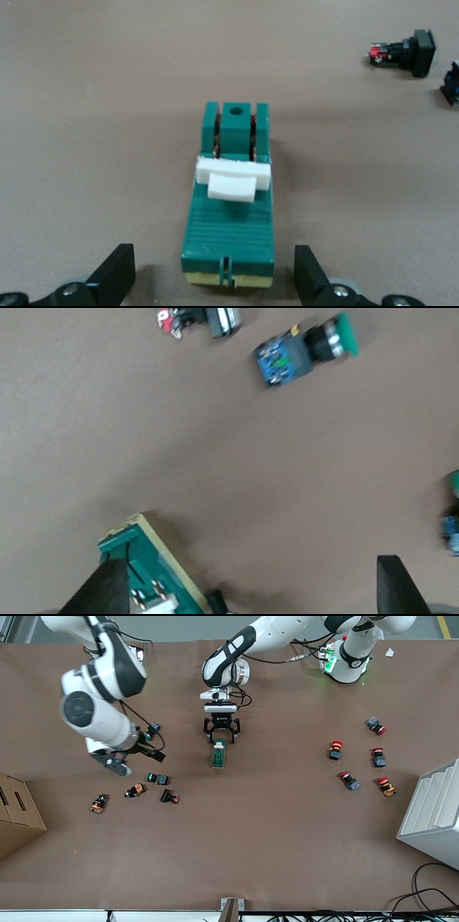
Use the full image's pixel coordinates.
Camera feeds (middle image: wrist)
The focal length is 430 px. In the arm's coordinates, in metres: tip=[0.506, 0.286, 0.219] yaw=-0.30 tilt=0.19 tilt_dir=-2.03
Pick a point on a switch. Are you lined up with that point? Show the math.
Switch: at (152, 579)
Where the gripper would land: (272, 403)
Error right in the image ≈ -0.110 m
Error up in the image ≈ -0.152 m
Image right, in the arm's axes = (cos(yaw), sin(yaw)) = (cos(-0.30), sin(-0.30)) = (0.955, -0.296)
Image up, in the arm's axes = (-sin(yaw), cos(yaw)) = (0.296, 0.955)
Move = error right * image right + error up * image up = -0.110 * (0.955, -0.296) + (-0.152) * (0.296, 0.955) = (-0.150, -0.113) m
New position = tip + move = (0.506, 0.286) + (-0.150, -0.113) = (0.356, 0.173) m
Distance to move = sqrt((-0.150)^2 + (-0.113)^2) = 0.188 m
Lined up (within 0.02 m)? 0.188 >= 0.02, so no
